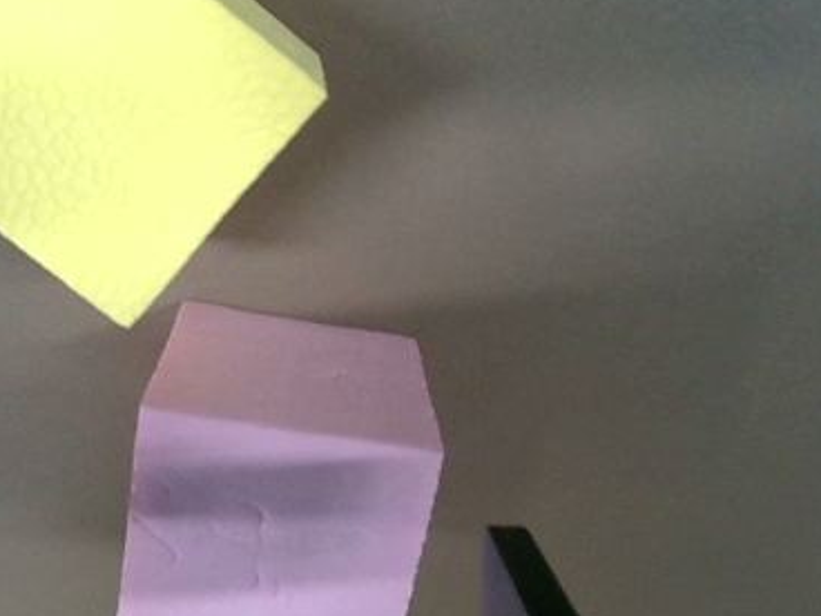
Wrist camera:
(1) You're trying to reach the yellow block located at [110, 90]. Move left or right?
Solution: left
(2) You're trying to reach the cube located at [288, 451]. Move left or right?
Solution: right
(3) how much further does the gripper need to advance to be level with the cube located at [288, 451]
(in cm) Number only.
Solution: 1.5
